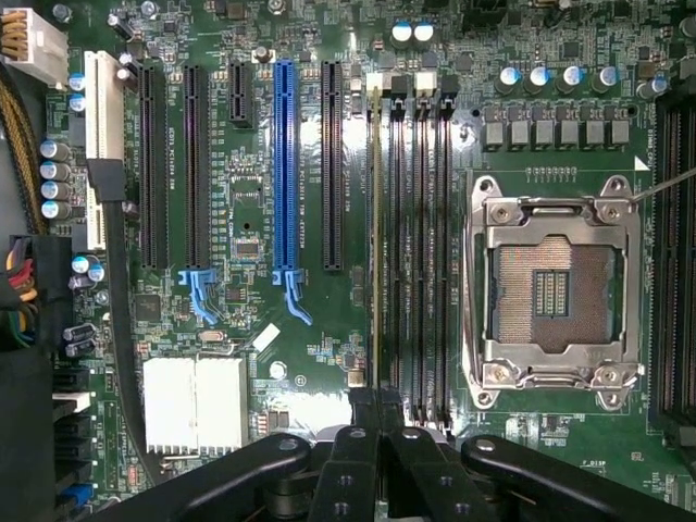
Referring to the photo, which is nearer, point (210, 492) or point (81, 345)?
point (210, 492)

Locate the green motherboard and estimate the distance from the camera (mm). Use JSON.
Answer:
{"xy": [249, 197], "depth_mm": 194}

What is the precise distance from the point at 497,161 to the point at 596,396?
0.113 meters

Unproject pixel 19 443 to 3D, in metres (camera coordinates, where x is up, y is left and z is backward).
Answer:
(-0.068, 0.126, -0.162)

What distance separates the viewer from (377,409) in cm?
13.3

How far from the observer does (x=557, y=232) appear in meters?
0.181

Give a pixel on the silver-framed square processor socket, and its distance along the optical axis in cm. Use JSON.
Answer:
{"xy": [549, 295], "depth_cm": 18.5}

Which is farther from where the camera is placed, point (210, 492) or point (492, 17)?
point (492, 17)

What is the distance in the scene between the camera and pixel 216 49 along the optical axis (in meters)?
0.194

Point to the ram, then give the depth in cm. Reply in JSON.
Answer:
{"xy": [377, 239], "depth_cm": 18.6}

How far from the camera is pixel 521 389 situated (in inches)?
7.42

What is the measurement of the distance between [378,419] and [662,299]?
0.141m

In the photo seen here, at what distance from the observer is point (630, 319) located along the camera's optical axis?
18.4 cm

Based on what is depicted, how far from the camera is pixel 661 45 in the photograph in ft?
0.599

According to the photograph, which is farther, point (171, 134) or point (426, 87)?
point (171, 134)

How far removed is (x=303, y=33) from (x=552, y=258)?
14.9 cm

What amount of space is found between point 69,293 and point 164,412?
0.232 ft

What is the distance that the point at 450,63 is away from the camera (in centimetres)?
18.8

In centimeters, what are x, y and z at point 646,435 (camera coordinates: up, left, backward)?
(-7.5, -13.3, -18.7)

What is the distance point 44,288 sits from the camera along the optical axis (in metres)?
0.180
